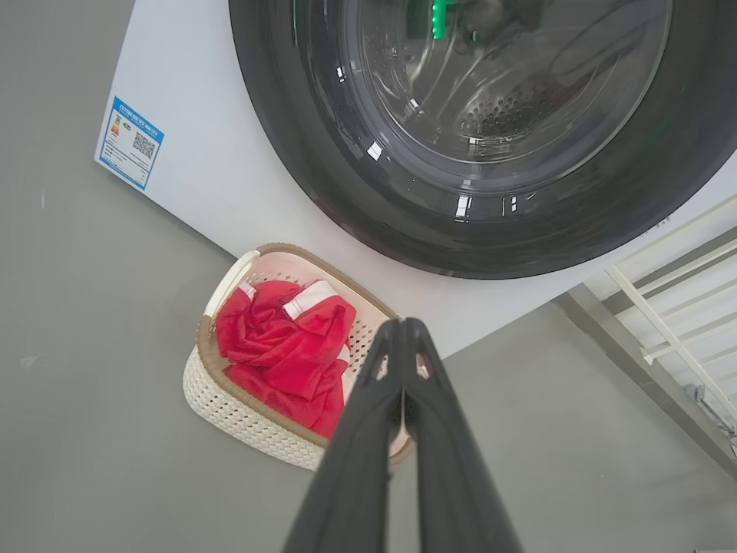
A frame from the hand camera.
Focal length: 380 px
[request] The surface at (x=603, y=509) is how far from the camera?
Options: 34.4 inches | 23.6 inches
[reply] 34.4 inches
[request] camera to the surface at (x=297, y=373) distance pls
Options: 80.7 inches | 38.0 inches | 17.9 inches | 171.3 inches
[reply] 17.9 inches
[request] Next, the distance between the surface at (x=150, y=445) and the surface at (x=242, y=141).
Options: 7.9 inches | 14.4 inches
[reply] 14.4 inches
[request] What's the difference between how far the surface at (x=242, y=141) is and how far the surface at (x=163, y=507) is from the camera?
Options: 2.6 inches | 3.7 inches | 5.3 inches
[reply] 2.6 inches
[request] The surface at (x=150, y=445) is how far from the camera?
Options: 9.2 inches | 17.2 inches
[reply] 17.2 inches
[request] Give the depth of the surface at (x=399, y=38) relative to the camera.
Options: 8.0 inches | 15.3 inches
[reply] 15.3 inches
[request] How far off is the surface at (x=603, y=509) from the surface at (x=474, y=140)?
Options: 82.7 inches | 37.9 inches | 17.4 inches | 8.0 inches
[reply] 37.9 inches
